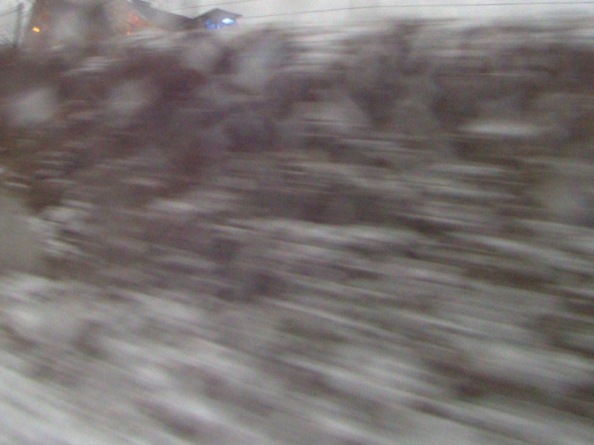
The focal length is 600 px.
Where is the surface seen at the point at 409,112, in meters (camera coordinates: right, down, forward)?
(0.77, -0.75, 4.41)

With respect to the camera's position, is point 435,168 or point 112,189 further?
point 112,189

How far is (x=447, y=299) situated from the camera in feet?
10.9

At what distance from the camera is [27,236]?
15.1ft

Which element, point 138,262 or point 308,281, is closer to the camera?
point 308,281

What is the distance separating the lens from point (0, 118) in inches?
251

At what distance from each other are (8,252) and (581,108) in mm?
4079

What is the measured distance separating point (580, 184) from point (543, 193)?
0.20 meters

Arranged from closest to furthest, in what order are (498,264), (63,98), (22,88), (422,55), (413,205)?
(498,264), (413,205), (422,55), (63,98), (22,88)

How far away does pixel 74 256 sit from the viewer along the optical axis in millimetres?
4292

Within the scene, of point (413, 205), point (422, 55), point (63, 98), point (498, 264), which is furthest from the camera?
point (63, 98)

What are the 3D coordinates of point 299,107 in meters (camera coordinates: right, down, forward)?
(0.01, -0.85, 4.66)

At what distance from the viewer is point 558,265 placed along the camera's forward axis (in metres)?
3.31

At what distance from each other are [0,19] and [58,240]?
366 inches

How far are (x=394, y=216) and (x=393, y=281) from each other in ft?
1.67

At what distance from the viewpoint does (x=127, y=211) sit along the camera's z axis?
4.45 m

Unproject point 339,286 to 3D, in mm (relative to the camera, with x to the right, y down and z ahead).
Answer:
(224, 341, 3494)

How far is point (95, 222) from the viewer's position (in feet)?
14.8

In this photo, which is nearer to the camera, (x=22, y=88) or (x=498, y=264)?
(x=498, y=264)

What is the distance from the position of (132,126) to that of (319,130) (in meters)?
1.87

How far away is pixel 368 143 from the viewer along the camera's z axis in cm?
422

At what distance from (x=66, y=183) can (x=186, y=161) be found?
117cm

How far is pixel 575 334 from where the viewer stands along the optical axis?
3066 millimetres
